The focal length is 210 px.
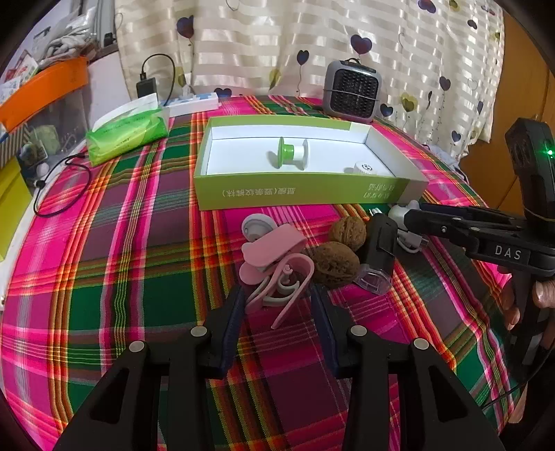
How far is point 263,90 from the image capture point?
0.460 meters

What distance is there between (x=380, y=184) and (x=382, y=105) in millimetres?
554

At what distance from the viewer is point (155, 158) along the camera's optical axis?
0.229 meters

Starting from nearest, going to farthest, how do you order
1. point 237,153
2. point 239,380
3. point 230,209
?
point 239,380
point 230,209
point 237,153

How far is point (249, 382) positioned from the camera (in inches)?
3.73

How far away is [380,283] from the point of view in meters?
0.127

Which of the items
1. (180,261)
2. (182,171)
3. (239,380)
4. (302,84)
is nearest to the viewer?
(239,380)

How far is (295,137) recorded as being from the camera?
0.278 m

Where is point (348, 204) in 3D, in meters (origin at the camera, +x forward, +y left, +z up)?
(0.197, -0.069, 0.030)

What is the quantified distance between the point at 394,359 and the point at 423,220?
123mm

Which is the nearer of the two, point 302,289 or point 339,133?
point 302,289

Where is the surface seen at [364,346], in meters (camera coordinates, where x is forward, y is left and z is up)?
(0.066, -0.032, -0.041)

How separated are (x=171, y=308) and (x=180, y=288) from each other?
15 mm

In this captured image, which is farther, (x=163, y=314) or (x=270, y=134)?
(x=270, y=134)

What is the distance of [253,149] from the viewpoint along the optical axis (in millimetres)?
248

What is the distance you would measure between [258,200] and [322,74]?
0.508 metres

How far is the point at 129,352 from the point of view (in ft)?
0.185

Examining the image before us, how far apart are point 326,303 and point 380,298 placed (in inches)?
2.61

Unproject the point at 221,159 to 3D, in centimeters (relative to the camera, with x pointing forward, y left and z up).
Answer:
(22.6, 6.4, 8.6)

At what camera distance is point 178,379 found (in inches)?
1.98

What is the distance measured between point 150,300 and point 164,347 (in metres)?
0.065

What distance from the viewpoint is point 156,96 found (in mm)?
242

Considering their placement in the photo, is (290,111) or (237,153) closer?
(237,153)
